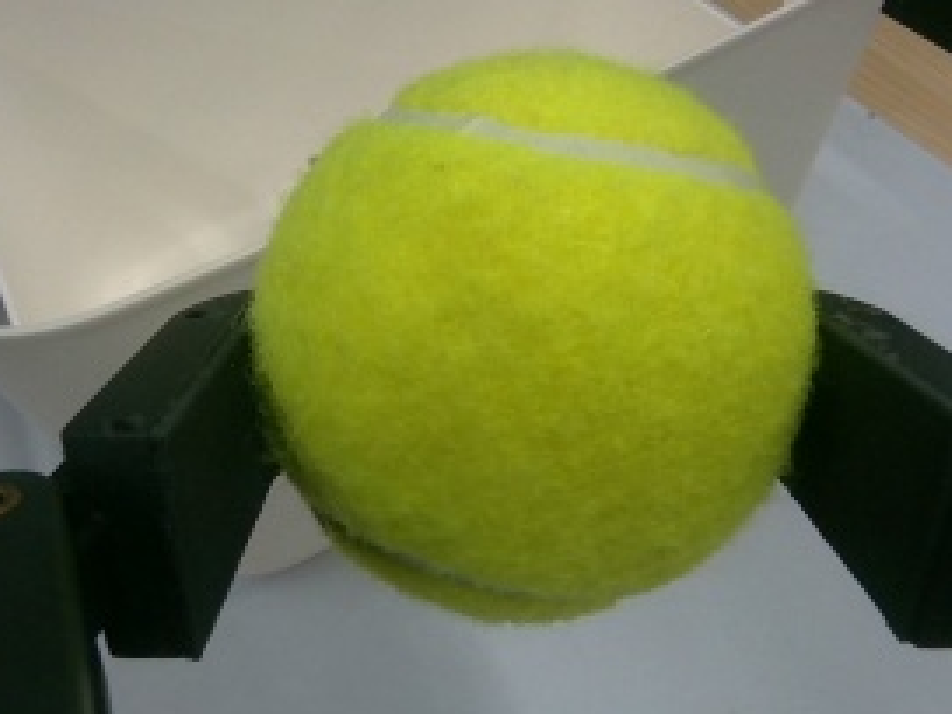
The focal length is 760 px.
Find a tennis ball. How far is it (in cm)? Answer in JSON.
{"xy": [533, 302], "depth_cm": 7.1}
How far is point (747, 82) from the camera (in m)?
0.183
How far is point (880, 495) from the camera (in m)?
0.083
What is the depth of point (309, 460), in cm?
8.4
